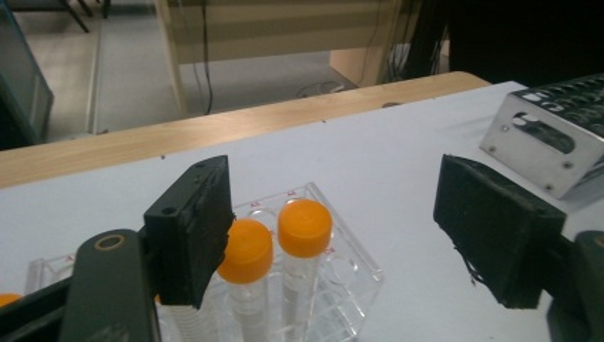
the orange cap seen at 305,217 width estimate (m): 0.019
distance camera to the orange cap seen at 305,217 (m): 0.116
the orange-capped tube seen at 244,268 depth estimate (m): 0.103
